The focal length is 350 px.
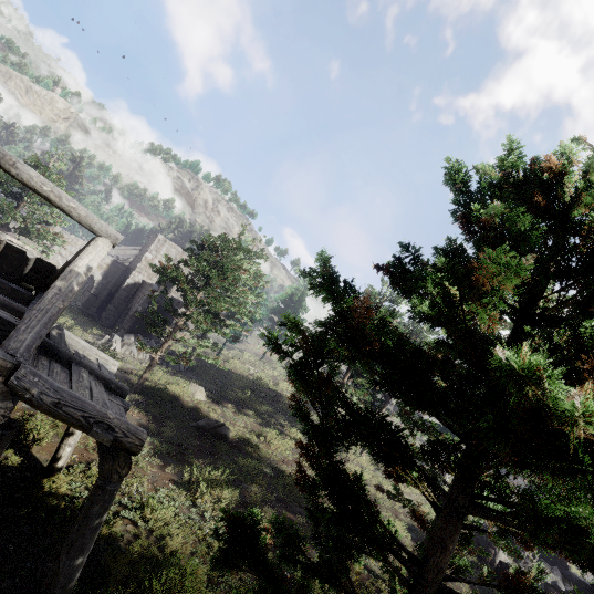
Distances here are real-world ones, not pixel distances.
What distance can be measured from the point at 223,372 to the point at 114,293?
539 inches

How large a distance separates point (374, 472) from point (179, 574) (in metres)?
18.5

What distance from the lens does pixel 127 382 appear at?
18351 millimetres

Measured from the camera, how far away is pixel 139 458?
41.6 feet

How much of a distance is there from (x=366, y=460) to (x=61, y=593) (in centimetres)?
2128

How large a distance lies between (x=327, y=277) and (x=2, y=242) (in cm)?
1124

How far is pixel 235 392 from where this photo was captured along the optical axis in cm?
2642

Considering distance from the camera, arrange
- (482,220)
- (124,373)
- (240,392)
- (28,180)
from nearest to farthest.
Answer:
(482,220), (28,180), (124,373), (240,392)

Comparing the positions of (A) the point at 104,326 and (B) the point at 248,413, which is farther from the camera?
(A) the point at 104,326

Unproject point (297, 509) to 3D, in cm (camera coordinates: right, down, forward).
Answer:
(2, 842, 1467)

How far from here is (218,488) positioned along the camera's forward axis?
13298 mm

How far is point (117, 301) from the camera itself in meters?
33.0

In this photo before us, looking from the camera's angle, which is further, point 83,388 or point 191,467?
point 191,467

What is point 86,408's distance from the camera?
6.01 metres

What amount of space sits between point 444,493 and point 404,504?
9.04 m

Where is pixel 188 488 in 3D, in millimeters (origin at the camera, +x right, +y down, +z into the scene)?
(-3681, 6485, 12537)

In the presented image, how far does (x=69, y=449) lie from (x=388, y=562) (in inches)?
363

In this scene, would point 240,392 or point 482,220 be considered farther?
point 240,392

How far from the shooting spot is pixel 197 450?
1540cm

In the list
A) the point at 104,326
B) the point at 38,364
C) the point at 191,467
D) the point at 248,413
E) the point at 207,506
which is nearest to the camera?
the point at 38,364

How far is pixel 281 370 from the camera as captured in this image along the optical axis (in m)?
42.6

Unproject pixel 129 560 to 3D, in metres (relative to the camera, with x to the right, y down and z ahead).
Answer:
(-3.76, 5.92, 8.42)

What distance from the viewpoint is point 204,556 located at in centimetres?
965
